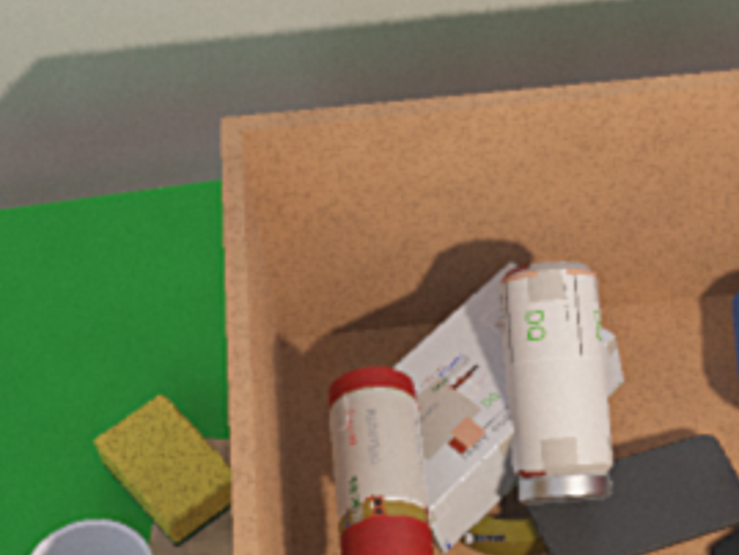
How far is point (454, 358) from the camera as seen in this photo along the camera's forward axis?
96.2 cm

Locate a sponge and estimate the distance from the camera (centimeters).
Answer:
(168, 471), 98.6 centimeters

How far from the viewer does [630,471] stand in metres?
0.965

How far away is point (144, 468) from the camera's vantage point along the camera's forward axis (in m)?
0.989

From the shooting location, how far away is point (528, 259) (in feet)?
3.394

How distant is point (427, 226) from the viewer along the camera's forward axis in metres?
0.998

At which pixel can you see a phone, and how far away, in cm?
[646, 506], 94.9 cm

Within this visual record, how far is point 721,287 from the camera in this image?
107.7 cm
